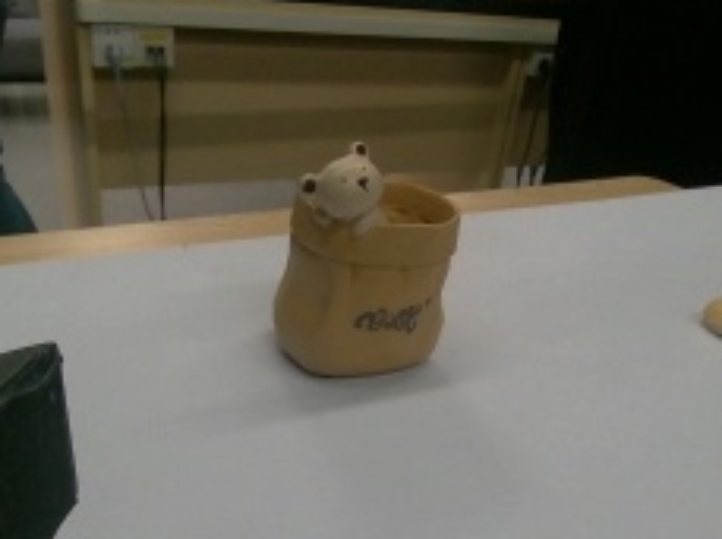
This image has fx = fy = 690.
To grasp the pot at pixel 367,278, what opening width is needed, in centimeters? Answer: Approx. 7.5 cm.
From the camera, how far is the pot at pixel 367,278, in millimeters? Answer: Approx. 301 mm.
